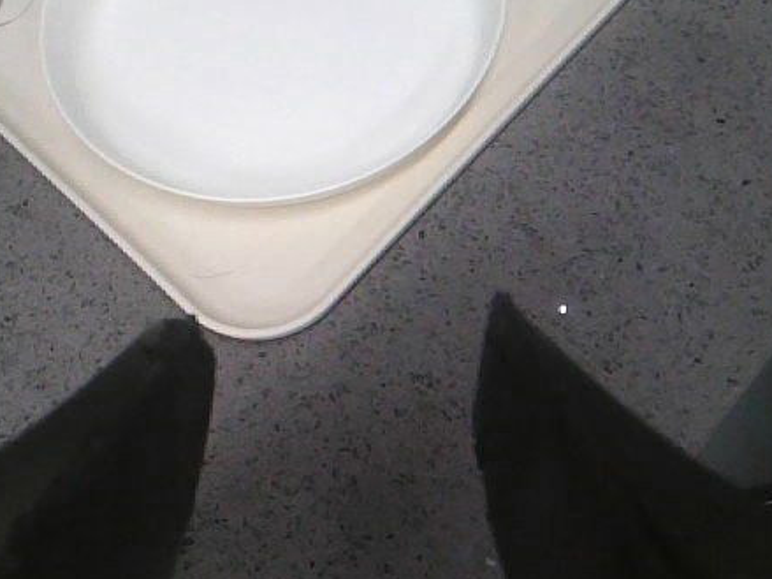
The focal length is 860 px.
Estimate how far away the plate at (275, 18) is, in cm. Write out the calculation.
Physical span ≈ 18.4 cm
Opposite edges: (43, 17), (502, 17)
Apparent span = 502 − 43 = 459 px
Distance from the camera = focal length × physical span ÷ apparent span = 860 × 18.4 ÷ 459 = 34.5 cm
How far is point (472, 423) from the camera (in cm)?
27.3
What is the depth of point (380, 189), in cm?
31.6
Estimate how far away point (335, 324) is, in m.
0.29
